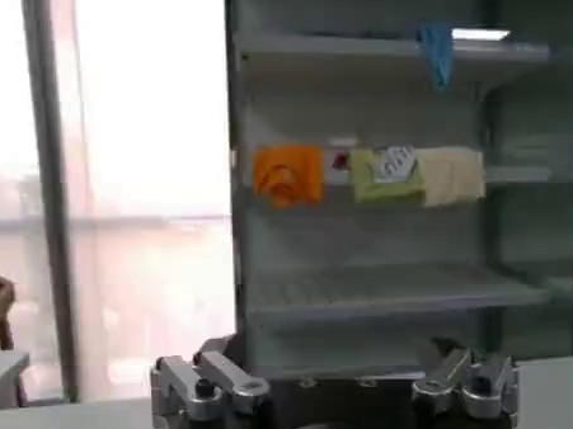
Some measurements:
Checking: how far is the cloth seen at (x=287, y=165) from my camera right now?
About 41.9in
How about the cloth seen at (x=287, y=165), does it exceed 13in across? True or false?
False
